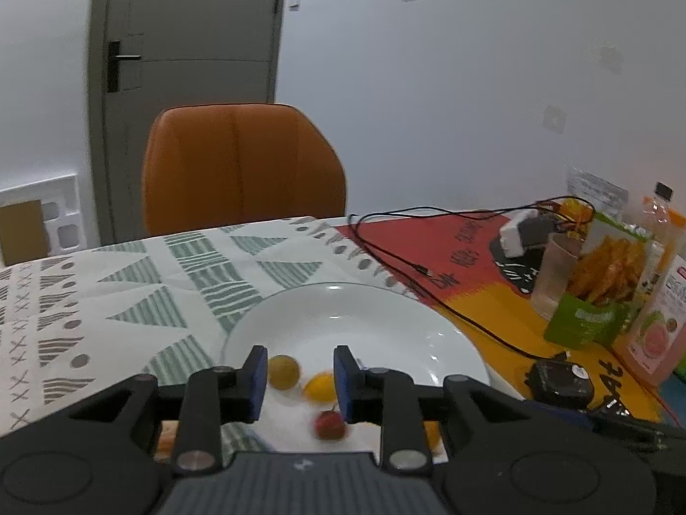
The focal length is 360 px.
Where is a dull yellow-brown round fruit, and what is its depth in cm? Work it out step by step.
Position in the image: (283, 368)
Endpoints: (284, 354), (284, 390)
Size in the image = 390 - 354 = 36 px
Physical size ≈ 2.7 cm
Distance from the camera = focal length * physical size / size in the image = 360 * 2.7 / 36 = 27.0 cm
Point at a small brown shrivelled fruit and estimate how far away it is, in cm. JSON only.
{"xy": [329, 425], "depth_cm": 23.0}
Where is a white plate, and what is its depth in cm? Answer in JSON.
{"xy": [385, 329], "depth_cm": 32.7}
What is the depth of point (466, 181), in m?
0.860
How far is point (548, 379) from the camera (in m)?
0.270
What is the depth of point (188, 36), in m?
1.298
